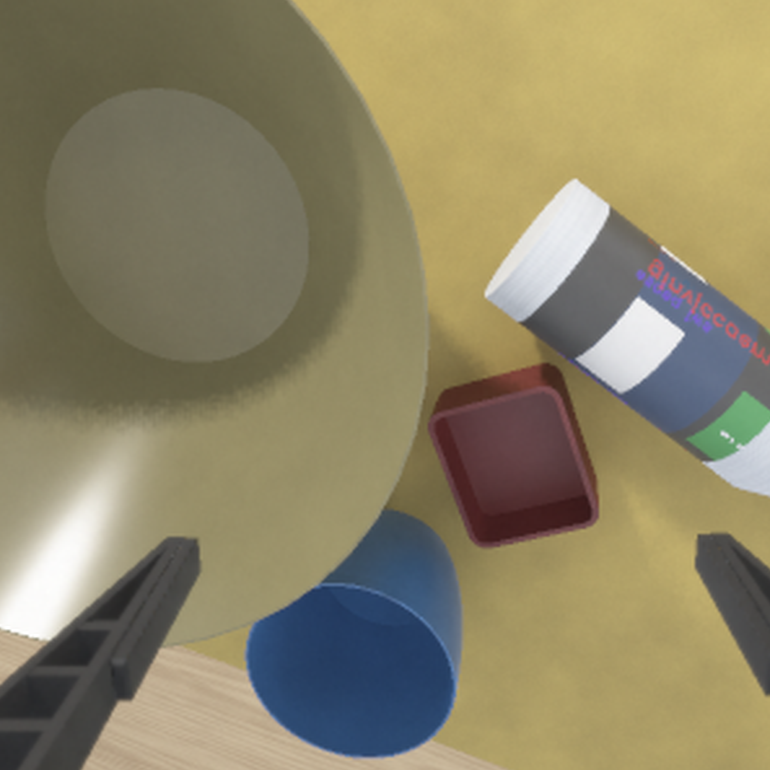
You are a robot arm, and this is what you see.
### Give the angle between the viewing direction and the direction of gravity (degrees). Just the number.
27

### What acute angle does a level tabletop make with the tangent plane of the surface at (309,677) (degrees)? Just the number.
85

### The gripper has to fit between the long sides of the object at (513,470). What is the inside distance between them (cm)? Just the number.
5.1

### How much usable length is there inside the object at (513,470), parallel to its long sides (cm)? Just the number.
6.0

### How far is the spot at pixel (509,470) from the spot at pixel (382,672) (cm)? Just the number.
11.1

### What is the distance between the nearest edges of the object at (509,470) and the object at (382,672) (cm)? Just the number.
1.5

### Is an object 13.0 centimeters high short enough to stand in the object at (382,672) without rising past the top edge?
no

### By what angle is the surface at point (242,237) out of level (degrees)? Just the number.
0

